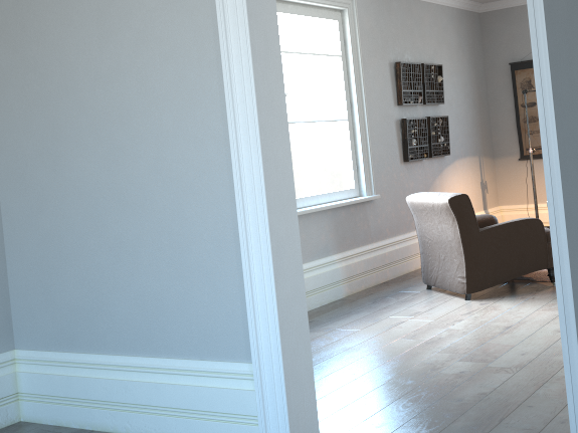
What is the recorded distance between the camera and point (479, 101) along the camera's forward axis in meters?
10.3

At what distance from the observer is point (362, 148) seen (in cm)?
783

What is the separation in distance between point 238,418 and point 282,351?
37 cm

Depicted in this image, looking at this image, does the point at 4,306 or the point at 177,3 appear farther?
the point at 4,306

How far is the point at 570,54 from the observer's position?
93.2 inches

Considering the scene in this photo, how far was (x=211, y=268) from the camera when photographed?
384 cm

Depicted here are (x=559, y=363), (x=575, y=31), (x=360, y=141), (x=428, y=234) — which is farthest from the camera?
(x=360, y=141)

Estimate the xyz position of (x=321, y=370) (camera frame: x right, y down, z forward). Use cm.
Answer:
(18, 85, 502)

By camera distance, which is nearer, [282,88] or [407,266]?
[282,88]

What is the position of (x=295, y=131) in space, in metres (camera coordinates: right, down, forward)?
(0.19, -2.73, 28.31)

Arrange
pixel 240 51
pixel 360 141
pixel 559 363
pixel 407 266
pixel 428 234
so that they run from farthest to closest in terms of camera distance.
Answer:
pixel 407 266 > pixel 360 141 > pixel 428 234 > pixel 559 363 > pixel 240 51

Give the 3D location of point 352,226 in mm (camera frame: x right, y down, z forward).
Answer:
(538, 82, 7633)

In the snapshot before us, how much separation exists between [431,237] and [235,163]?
3699 millimetres

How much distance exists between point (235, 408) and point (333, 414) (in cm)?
57

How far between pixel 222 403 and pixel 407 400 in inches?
37.5

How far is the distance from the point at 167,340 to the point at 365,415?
957 mm

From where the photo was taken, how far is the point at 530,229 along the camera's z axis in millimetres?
6774

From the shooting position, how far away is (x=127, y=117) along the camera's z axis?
4013mm

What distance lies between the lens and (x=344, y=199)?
7.66 meters

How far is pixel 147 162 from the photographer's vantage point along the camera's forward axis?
3.98 meters

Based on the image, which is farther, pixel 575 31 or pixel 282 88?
pixel 282 88

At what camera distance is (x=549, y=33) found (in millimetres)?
2260

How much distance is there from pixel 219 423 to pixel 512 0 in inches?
304
